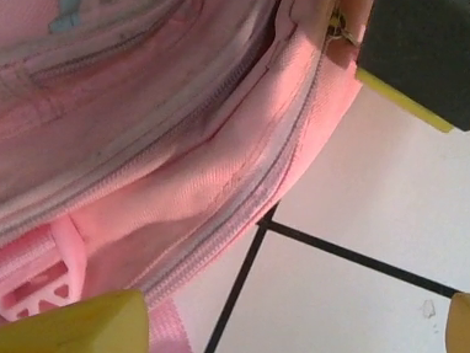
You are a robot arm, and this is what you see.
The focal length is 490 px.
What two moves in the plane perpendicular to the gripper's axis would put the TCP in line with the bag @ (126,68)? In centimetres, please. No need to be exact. 6cm to the left, 2cm up
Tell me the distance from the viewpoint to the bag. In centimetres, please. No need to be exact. roughly 16cm
